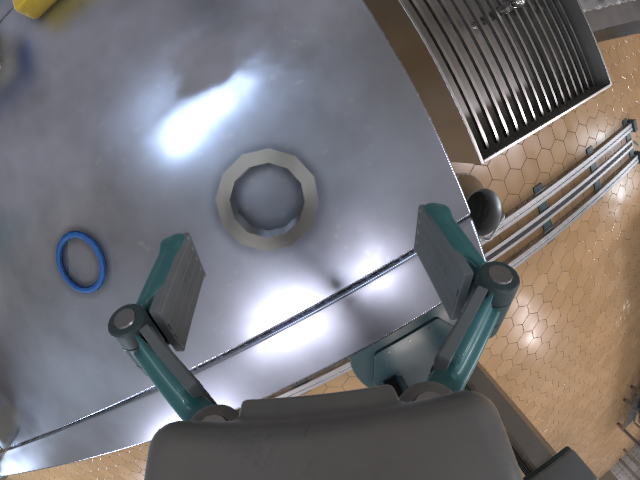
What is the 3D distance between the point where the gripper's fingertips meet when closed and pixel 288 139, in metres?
0.100

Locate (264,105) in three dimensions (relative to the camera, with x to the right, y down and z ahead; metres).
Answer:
(-0.037, -0.090, 0.201)

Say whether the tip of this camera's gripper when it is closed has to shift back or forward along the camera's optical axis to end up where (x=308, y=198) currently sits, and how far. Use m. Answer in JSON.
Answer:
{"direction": "forward", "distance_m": 0.064}

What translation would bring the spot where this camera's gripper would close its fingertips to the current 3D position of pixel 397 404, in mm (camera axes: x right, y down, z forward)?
(21, 32, -82)

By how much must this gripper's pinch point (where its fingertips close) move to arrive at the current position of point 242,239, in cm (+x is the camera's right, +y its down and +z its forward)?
(-4.4, 0.0, 6.6)

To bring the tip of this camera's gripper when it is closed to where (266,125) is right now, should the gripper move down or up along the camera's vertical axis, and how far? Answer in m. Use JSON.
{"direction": "up", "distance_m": 0.077}

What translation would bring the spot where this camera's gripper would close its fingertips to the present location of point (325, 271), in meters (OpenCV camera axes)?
(0.010, 0.023, 0.099)

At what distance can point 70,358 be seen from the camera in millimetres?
233

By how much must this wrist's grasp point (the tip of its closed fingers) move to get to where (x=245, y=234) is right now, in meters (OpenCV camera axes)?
(-0.042, -0.004, 0.066)

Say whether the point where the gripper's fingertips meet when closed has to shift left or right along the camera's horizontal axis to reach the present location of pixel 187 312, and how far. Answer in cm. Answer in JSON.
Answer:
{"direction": "left", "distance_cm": 4.6}

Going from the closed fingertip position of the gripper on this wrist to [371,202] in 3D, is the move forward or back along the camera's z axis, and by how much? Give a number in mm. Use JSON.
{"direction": "forward", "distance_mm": 90}

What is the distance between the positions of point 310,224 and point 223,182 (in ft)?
0.202

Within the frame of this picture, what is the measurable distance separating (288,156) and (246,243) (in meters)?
0.062

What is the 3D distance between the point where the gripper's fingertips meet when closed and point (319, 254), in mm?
96

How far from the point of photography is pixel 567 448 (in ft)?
1.456

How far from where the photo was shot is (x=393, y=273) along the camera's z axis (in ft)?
0.794

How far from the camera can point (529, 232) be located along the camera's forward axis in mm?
1205

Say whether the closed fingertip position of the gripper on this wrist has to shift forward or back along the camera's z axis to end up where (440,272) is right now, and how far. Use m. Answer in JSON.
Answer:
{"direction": "back", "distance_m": 0.021}

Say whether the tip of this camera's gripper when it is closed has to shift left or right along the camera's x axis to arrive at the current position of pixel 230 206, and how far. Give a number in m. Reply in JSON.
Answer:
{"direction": "left", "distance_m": 0.051}

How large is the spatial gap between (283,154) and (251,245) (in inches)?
2.42
